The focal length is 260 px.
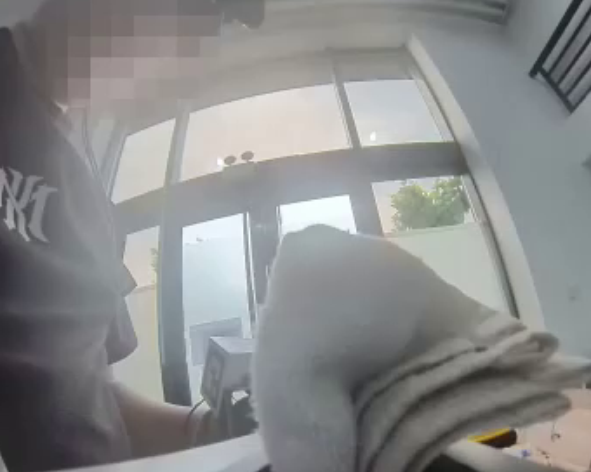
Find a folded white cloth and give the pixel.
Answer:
(369,375)

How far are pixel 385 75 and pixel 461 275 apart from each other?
242.6 cm

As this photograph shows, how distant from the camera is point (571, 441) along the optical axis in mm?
493

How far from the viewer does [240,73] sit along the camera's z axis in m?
3.168

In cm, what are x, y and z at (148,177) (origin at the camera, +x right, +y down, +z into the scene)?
(-149.7, -62.9, 266.7)

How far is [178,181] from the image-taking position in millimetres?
2550

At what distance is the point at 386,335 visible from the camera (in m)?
0.067

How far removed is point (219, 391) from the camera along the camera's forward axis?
0.219 meters

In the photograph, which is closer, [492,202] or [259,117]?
[492,202]

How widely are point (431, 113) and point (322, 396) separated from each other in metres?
3.085

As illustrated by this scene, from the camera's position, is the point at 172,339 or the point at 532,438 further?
the point at 172,339

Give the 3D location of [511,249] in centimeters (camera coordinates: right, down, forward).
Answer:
(156.3, 2.2, 154.2)

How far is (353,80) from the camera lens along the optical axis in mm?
2827

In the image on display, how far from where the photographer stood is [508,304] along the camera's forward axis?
1.539m

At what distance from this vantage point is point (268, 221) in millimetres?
2166

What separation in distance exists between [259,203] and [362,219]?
847 millimetres

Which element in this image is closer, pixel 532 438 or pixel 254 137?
pixel 532 438

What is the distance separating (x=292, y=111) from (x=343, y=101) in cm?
51.7
